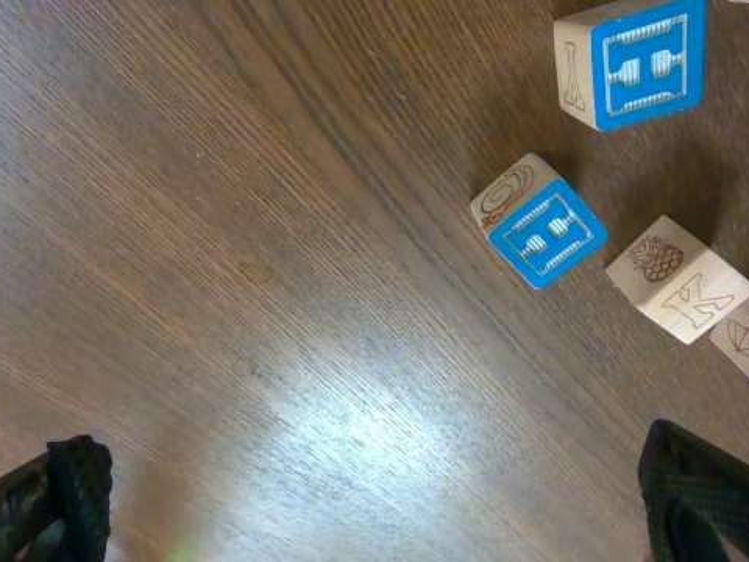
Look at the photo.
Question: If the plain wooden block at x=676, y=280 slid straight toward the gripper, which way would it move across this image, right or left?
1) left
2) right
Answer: 1) left

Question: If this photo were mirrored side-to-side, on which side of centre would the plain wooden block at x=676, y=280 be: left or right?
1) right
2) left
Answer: 2) left

